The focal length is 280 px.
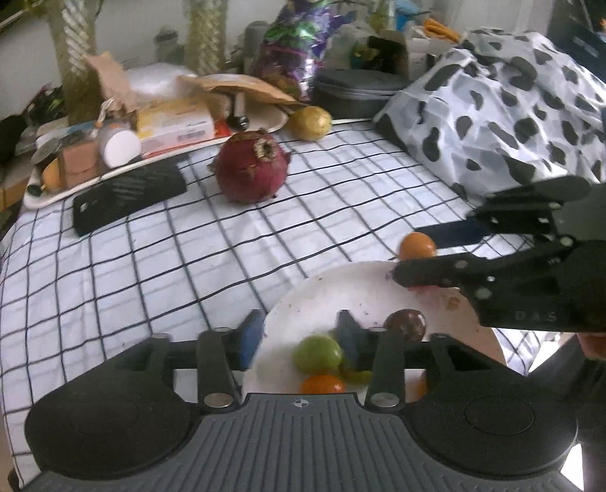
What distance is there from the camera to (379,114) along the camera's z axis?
1.396 ft

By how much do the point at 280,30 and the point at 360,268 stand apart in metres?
0.440

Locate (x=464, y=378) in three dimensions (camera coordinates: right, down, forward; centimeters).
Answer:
(4.5, 3.5, 6.2)

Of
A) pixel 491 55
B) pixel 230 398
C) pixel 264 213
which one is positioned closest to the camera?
pixel 230 398

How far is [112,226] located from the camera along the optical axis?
0.842 feet

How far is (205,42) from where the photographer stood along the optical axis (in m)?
0.366

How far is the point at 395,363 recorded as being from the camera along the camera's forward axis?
7.7 centimetres

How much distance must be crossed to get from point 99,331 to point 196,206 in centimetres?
16.5

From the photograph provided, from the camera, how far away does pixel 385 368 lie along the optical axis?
2.95 inches

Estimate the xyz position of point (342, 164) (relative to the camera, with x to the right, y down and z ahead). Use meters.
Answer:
(0.058, -0.120, 0.371)

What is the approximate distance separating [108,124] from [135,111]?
0.159 ft

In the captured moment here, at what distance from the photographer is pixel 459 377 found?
6.3 cm

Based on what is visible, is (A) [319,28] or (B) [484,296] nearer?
(B) [484,296]

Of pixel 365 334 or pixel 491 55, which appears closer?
pixel 365 334

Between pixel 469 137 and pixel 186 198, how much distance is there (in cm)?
44.3

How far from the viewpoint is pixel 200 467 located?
0.039 m

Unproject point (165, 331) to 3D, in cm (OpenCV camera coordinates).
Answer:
(-10.6, 6.3, 19.7)

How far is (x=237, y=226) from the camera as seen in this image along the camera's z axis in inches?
10.86

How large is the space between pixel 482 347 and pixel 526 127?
1.606 feet

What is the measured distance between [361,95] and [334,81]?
5.4cm

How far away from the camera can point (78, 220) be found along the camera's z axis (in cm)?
24.1

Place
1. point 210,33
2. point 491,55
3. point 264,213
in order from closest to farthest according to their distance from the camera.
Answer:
point 264,213
point 210,33
point 491,55

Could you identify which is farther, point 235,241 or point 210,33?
point 210,33
